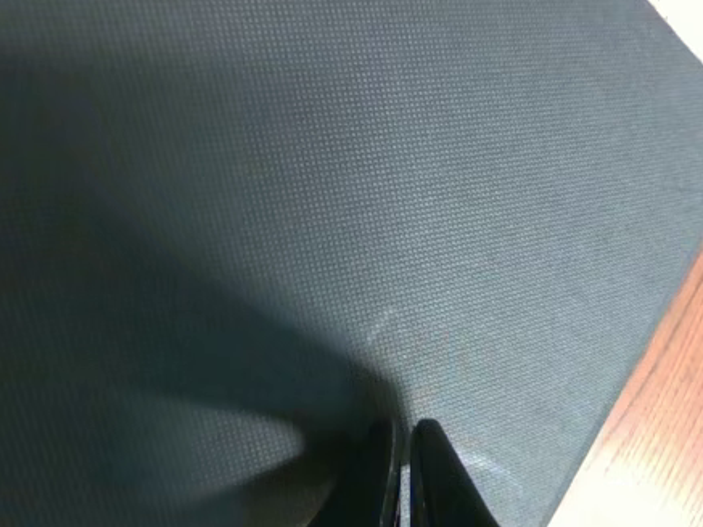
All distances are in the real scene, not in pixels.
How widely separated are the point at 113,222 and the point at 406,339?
0.183 ft

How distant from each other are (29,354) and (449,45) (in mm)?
89

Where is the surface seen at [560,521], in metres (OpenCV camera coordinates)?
(0.099, 0.122, 0.237)

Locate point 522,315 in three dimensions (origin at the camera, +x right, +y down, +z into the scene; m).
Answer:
(0.039, 0.012, 0.116)

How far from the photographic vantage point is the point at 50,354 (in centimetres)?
8.2

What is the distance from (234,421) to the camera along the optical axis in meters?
0.092

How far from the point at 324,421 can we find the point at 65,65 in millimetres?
70

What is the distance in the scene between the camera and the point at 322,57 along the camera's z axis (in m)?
0.092

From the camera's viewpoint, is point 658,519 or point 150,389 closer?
point 150,389

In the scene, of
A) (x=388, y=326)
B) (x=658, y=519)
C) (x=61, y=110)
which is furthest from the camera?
(x=658, y=519)

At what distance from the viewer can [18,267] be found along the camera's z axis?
0.261 ft

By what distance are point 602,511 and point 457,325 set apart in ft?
0.666

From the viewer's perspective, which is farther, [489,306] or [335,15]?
[489,306]

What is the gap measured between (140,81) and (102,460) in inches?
2.34

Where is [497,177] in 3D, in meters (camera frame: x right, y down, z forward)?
(0.032, -0.018, 0.110)

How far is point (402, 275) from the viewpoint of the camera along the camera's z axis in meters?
0.103

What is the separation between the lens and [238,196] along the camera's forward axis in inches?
3.55

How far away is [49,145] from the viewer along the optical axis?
0.079 metres

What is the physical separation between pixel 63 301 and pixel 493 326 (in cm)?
8.1

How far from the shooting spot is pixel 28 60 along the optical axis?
77 millimetres

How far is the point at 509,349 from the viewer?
0.378 ft

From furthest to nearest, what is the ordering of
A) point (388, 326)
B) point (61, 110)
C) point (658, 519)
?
point (658, 519) > point (388, 326) > point (61, 110)

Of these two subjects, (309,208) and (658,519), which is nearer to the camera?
(309,208)
